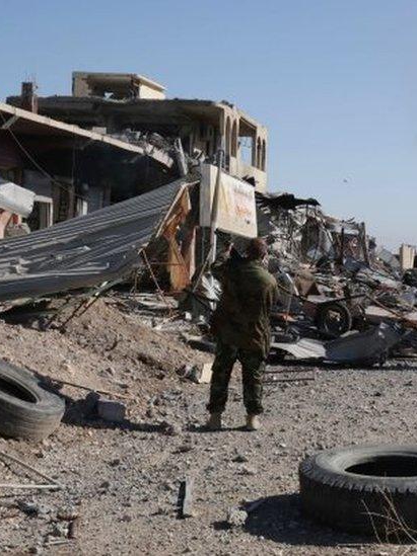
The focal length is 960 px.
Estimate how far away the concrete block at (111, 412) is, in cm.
868.8
